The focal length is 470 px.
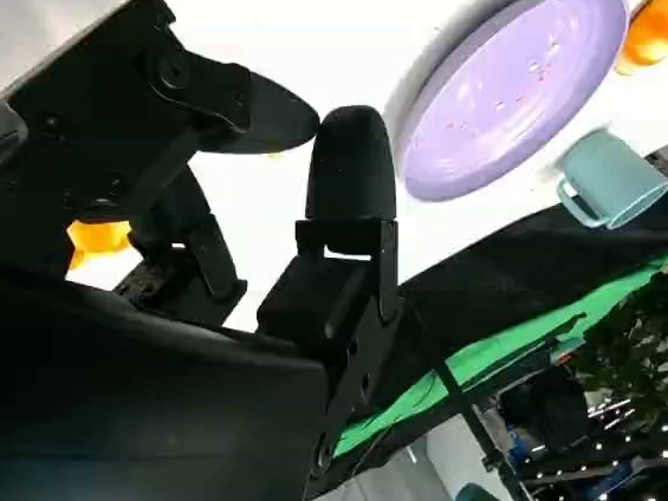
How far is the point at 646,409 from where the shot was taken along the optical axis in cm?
368.9

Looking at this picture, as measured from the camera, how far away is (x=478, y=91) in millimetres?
340

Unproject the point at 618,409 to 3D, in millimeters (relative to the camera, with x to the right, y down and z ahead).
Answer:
(2775, 1553, 4428)

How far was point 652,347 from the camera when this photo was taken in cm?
352.5

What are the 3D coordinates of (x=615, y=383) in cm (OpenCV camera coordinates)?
(222.1, 105.2, 359.4)

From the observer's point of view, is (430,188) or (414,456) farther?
(414,456)

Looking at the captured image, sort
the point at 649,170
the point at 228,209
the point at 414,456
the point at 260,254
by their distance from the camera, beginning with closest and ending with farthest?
the point at 228,209
the point at 260,254
the point at 649,170
the point at 414,456

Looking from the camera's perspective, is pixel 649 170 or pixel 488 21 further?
pixel 649 170

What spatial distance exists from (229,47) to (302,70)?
1.77 inches

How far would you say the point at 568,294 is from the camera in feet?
2.951

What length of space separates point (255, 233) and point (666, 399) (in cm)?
429.3

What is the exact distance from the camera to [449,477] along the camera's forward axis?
190.7 centimetres

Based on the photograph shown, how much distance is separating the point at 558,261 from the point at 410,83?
2.470ft

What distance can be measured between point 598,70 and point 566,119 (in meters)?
0.049

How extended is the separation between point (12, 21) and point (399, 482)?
6.793 feet

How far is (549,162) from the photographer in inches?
20.57

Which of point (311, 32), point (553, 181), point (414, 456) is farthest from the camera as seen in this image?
point (414, 456)

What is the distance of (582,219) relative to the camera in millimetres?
517

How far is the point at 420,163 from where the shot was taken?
36.7 centimetres

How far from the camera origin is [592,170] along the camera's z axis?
506mm

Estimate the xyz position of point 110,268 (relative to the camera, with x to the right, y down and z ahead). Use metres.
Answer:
(-0.149, 0.012, 0.310)

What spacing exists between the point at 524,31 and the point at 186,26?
0.226 m

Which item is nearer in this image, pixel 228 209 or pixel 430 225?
pixel 228 209
